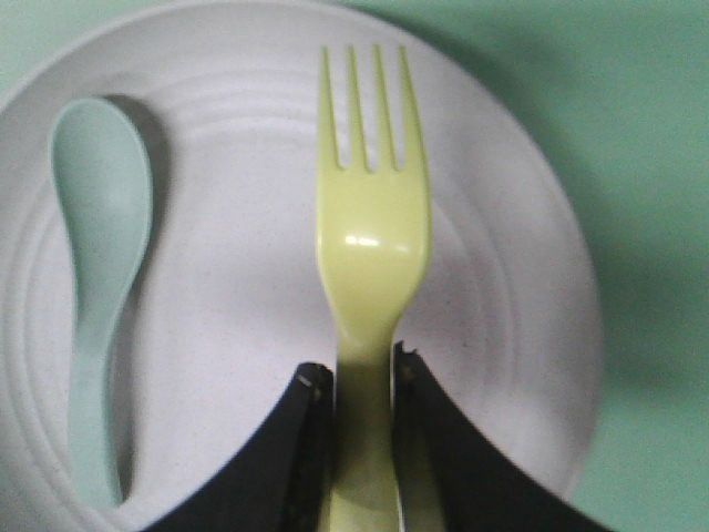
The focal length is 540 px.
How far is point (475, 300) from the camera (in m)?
0.197
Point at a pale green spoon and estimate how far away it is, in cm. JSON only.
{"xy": [100, 154], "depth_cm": 19.6}
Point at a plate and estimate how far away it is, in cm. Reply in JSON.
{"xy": [215, 78], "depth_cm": 19.6}
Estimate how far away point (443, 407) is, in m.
0.091
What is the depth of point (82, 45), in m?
0.178
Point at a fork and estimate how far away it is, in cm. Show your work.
Pixel: (372, 210)
Edges: (325, 289), (417, 289)
Span in the image = 417 − 325 = 92 px
True span ≈ 1.9 cm
Depth = focal length × true span ÷ span in the image = 540 × 1.9 ÷ 92 = 11.2 cm
